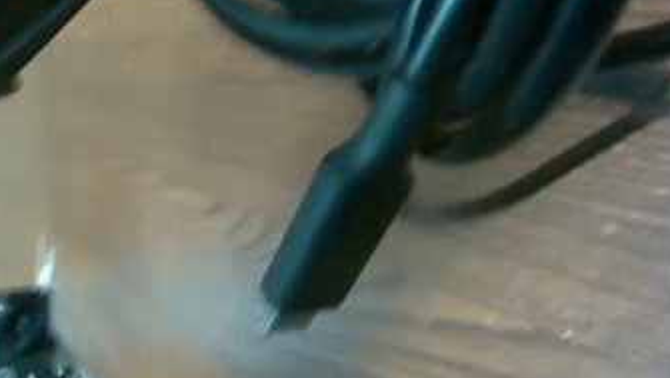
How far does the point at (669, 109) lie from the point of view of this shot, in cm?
~22.3 cm.
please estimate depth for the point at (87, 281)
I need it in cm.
~71.8 cm.
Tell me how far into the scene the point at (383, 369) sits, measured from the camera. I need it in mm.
~329 mm.
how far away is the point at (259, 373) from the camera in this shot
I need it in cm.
~42.2 cm.
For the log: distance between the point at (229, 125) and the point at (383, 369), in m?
~0.198 m.
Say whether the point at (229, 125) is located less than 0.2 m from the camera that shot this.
No.
